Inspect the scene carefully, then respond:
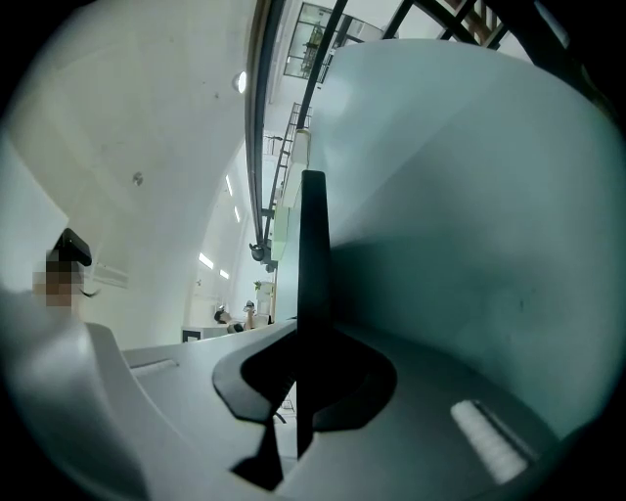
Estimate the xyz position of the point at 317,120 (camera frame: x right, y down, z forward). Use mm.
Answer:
(14, -325, 298)

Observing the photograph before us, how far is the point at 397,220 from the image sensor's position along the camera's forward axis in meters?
0.068

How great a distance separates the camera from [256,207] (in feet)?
3.352

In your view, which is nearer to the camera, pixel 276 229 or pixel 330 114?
pixel 330 114

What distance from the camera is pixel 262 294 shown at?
1.883 metres

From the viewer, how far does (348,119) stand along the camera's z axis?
0.133 meters

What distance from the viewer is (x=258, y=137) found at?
0.541 metres

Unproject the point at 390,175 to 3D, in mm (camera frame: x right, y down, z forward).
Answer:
(46, -43, 74)

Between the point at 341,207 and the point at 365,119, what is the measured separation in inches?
3.35

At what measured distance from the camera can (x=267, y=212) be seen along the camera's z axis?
113.2 cm

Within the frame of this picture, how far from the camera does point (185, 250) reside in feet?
6.579

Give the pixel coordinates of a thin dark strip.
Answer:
(314,255)

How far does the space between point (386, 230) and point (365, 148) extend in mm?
77

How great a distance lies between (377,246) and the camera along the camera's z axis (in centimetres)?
8.2

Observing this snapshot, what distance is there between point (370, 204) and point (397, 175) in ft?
0.088

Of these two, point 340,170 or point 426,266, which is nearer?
point 426,266

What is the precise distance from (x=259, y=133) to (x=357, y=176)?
2.190ft

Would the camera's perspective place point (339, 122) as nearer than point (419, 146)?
No
